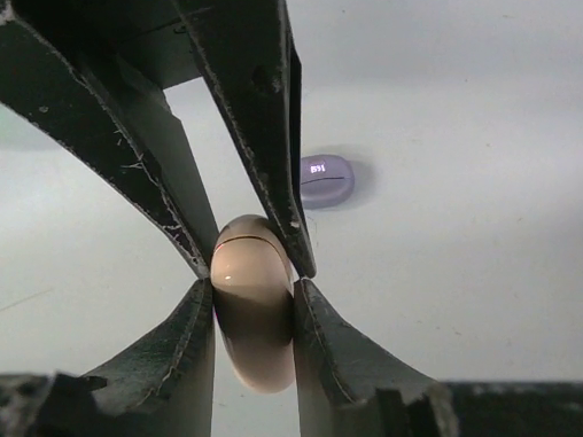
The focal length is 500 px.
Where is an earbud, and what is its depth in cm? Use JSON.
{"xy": [249, 264], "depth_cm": 13.7}
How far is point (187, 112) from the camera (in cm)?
48.1
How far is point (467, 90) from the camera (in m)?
0.479
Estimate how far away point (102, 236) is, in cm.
44.6
